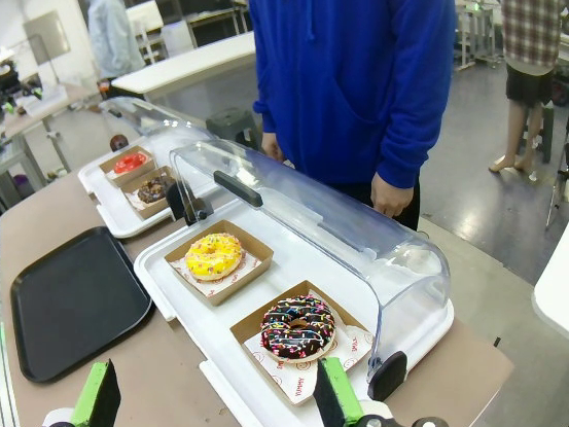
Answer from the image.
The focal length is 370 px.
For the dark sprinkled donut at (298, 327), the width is 3.6 inches.
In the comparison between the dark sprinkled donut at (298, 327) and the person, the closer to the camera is the dark sprinkled donut.
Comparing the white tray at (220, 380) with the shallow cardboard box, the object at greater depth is the shallow cardboard box.
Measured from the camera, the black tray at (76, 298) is 25.3 inches away.
